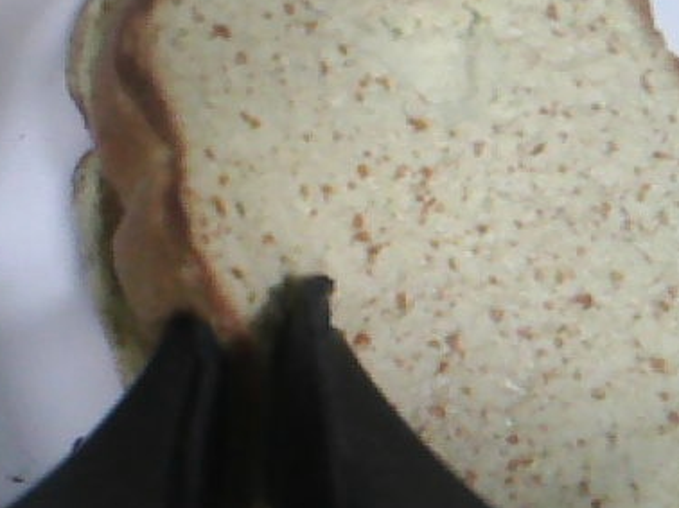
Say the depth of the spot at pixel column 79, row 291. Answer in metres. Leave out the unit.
0.148
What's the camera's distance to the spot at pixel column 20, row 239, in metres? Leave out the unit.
0.145
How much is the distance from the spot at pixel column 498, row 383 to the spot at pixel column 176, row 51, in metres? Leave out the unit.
0.071
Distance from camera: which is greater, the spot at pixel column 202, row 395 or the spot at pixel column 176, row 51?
spot at pixel column 176, row 51
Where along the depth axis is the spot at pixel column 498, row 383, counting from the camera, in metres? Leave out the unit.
0.142
